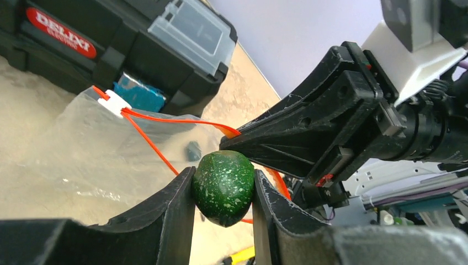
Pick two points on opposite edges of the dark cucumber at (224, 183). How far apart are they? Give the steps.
Actual size ≈ 3.9 cm
Edges: (210, 220), (237, 152)
Size in pixels = √((237 − 210)² + (220 − 152)²) = 73 px
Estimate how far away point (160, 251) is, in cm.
7.1
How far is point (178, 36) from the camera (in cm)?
32.9
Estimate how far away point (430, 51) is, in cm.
12.8
